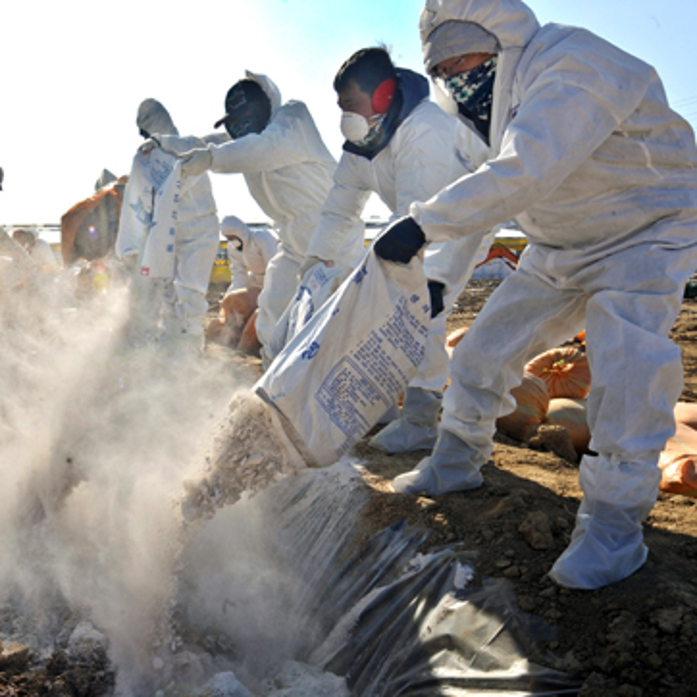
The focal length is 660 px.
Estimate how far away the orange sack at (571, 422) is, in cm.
386.5
